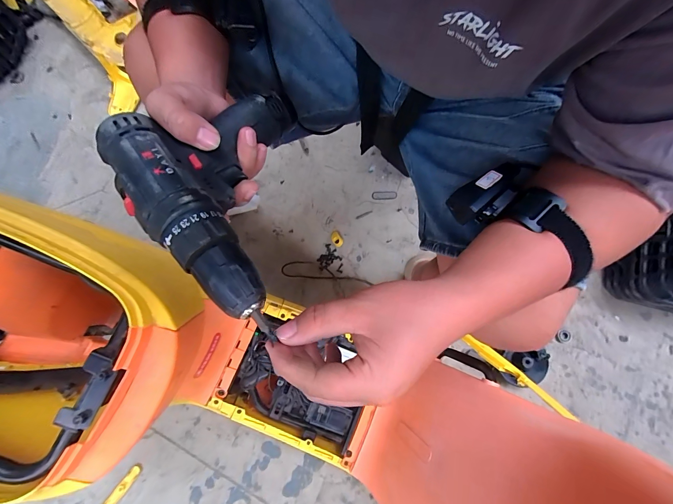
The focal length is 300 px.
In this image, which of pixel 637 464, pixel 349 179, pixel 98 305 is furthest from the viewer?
pixel 349 179

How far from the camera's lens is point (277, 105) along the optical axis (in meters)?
0.32

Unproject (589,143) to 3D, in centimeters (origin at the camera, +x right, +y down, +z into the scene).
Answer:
(20.4, -8.7, 24.3)

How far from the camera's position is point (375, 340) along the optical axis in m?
0.20

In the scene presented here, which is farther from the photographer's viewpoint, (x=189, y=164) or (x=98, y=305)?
(x=98, y=305)

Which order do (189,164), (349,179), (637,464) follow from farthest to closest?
(349,179)
(637,464)
(189,164)

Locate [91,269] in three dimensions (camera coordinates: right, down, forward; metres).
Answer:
(-0.245, 0.018, 0.301)

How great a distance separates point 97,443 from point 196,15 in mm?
453

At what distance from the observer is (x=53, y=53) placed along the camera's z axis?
37.77 inches

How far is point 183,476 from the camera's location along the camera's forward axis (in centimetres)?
76.3

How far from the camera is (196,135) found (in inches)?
9.47

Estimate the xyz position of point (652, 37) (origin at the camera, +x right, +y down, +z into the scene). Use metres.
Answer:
(0.183, -0.124, 0.175)

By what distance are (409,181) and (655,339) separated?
75.1 centimetres

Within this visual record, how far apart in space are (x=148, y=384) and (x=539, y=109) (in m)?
0.54

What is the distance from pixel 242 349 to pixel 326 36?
55.8 cm

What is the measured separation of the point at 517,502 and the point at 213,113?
536 millimetres

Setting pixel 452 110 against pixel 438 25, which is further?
pixel 452 110

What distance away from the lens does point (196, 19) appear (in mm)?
310

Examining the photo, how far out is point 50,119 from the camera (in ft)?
3.07

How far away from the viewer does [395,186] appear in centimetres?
86.8

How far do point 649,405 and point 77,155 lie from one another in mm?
1710

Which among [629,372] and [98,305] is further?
[629,372]

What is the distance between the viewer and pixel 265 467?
2.493 ft
